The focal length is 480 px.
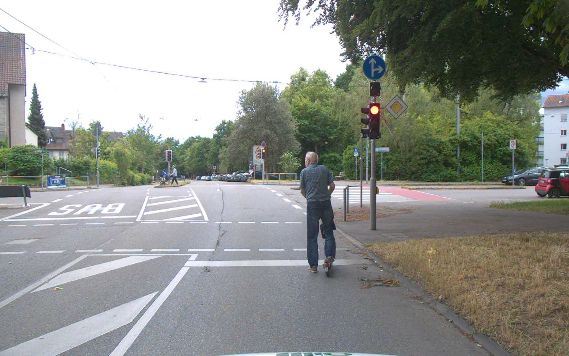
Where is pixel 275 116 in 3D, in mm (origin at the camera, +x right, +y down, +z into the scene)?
(-1512, -5980, 51593)

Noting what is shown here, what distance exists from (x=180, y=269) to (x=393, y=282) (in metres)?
3.28

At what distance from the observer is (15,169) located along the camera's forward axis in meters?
38.0

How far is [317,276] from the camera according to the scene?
288 inches

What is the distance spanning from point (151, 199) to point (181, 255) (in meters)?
14.6

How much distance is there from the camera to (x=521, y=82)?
1833 centimetres

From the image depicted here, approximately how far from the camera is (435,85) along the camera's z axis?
67.3ft

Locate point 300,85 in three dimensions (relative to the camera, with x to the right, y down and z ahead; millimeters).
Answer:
(1948, -14169, 79923)

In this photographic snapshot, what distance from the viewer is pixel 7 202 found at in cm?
2180

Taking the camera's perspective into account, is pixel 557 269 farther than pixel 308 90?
No

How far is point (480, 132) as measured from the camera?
4340cm

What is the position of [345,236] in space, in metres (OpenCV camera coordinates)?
(1.36, 1.41, 11.48)

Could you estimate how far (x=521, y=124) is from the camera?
49.4 m

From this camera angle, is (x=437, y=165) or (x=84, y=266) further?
(x=437, y=165)

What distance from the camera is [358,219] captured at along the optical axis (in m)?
14.9

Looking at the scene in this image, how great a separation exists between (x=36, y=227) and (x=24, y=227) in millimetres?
316

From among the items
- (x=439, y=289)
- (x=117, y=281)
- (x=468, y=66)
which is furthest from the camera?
(x=468, y=66)

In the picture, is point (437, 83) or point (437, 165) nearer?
point (437, 83)

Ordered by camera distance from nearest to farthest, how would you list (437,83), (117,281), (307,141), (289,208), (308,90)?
(117,281), (289,208), (437,83), (307,141), (308,90)

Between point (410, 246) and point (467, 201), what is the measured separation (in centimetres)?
1497

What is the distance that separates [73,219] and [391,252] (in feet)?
36.0

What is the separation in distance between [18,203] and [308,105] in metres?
44.4

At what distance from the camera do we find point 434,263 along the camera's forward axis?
6834 millimetres
